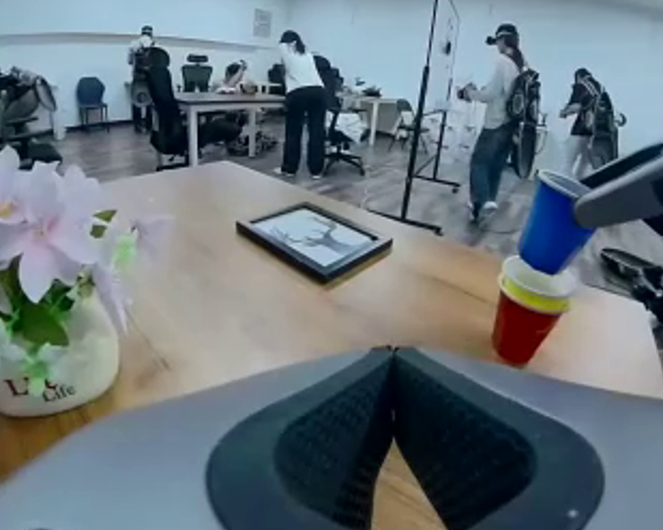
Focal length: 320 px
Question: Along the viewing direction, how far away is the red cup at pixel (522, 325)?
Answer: 28.5cm

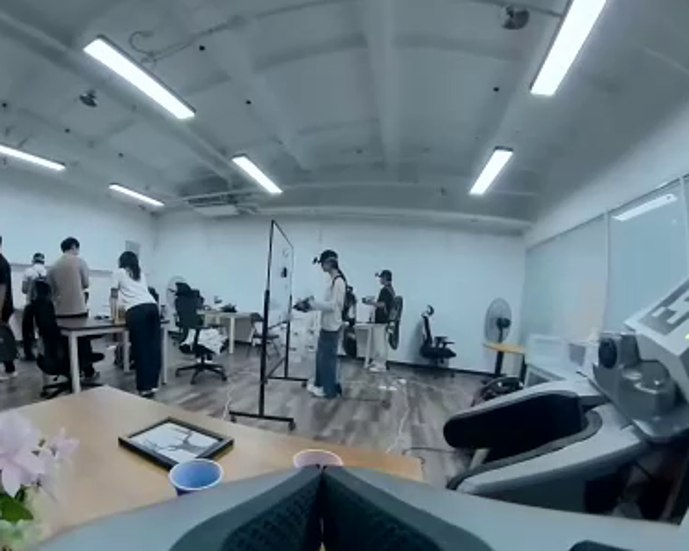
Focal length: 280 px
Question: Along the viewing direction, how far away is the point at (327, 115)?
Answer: 395.9cm

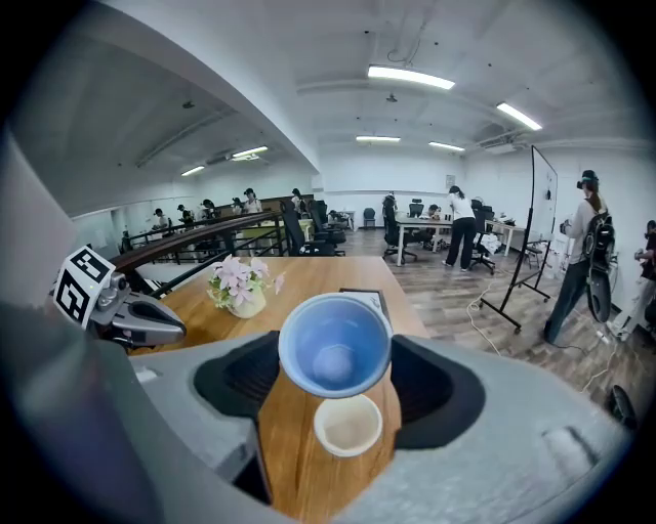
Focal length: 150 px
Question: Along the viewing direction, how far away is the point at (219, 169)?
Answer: 473.8cm

